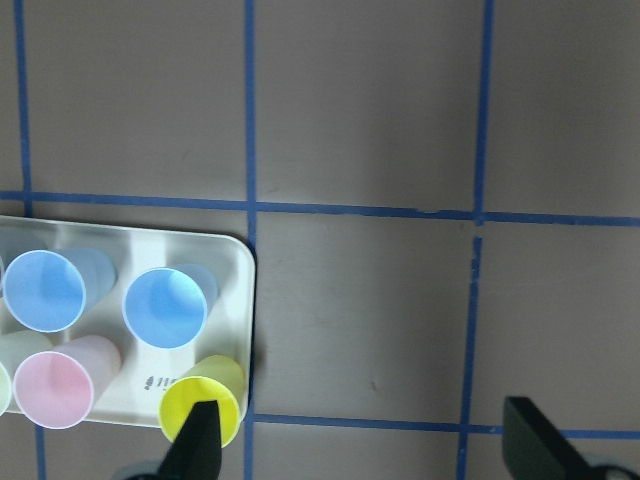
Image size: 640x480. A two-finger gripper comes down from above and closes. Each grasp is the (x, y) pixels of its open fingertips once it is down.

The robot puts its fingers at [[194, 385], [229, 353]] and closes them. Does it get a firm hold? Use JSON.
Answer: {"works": true}

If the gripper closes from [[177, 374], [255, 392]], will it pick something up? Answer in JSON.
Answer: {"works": true}

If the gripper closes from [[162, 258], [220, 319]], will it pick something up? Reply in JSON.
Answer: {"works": true}

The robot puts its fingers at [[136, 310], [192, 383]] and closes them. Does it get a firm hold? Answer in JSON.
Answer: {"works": false, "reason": "finger_hits_object"}

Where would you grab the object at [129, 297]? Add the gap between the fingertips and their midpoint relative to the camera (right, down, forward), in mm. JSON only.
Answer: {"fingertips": [[163, 257], [215, 323]], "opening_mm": 90, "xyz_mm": [-143, 53, 498]}

